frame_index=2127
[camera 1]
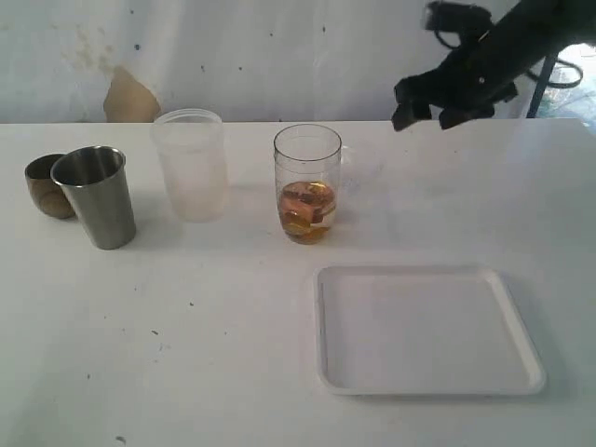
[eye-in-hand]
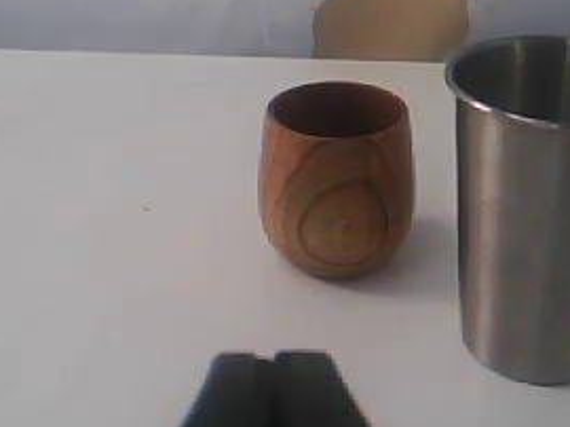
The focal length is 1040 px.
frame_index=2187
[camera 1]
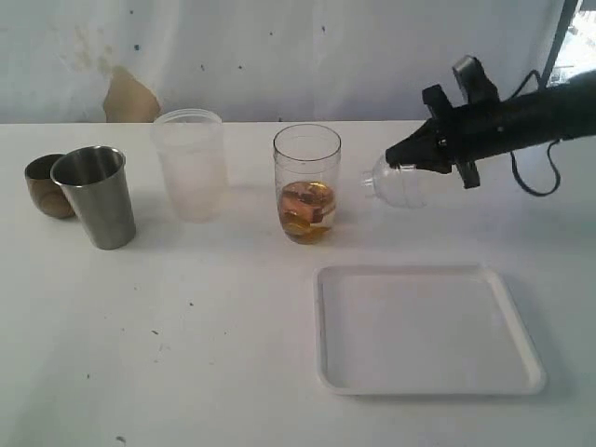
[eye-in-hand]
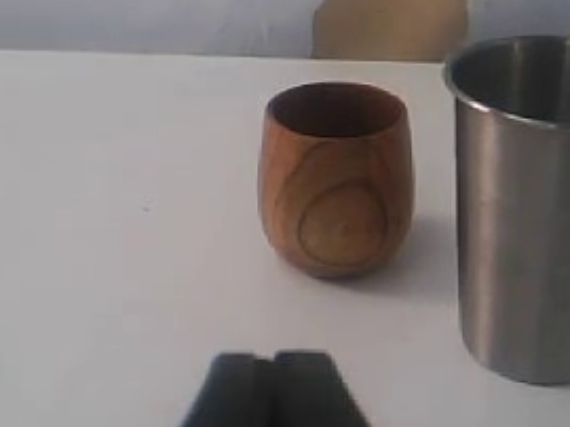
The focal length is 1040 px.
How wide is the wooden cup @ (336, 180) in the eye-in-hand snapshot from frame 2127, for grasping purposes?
2.8 inches.
